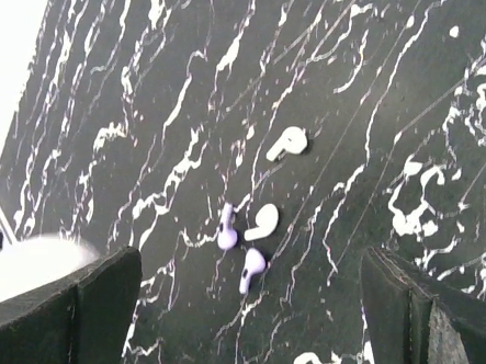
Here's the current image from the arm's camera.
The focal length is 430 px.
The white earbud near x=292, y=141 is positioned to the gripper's right.
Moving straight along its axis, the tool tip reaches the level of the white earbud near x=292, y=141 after 12.5 cm.
